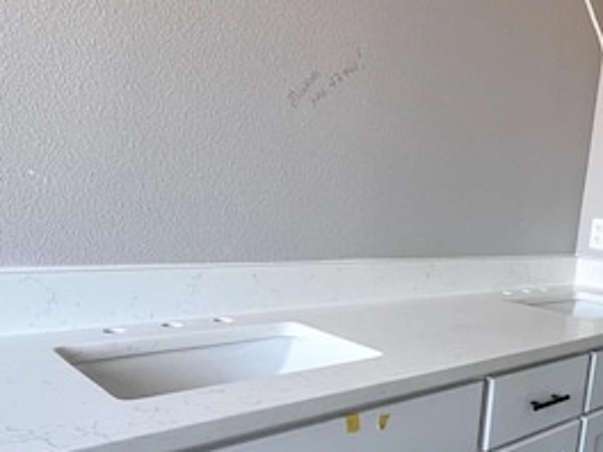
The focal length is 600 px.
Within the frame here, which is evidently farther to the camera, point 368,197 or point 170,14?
point 368,197

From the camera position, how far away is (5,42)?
115 centimetres

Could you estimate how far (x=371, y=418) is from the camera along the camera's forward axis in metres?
0.88

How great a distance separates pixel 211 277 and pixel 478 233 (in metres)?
0.79

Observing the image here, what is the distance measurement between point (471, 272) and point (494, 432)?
0.69 meters

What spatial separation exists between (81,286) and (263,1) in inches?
25.5

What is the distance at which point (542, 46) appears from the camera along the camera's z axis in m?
1.77

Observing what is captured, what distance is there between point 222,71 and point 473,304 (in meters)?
0.78

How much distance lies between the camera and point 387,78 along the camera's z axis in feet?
4.90

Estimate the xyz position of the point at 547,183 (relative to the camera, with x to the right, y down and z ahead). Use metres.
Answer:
(0.78, -0.14, 1.84)

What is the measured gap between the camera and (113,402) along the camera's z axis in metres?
0.80

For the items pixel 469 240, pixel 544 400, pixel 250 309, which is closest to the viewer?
pixel 544 400

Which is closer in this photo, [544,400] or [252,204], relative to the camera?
[544,400]

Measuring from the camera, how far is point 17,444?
674 millimetres

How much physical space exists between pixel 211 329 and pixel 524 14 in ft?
4.02

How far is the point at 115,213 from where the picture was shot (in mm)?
1237

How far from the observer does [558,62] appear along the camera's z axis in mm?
1813

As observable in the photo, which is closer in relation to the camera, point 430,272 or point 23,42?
point 23,42

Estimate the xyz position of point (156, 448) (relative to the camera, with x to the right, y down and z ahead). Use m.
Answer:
(-0.16, 0.25, 0.70)

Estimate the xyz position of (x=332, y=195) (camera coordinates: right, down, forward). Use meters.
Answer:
(0.08, -0.06, 1.44)

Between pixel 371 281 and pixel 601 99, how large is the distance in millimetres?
1076

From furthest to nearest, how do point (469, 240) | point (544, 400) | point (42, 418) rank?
point (469, 240)
point (544, 400)
point (42, 418)

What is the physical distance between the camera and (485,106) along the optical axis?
5.46ft
